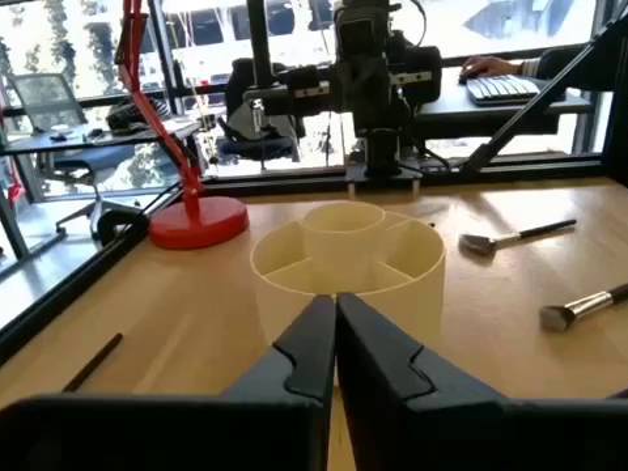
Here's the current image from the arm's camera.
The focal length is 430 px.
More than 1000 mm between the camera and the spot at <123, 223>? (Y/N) N
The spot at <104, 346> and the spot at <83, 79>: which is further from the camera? spot at <83, 79>
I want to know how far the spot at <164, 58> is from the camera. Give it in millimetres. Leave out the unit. 3353
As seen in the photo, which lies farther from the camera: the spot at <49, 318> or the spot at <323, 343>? spot at <49, 318>
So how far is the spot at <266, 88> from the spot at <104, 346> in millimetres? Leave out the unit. 866
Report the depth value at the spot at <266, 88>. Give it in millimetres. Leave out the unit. 1098
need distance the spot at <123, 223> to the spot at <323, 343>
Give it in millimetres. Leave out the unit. 626
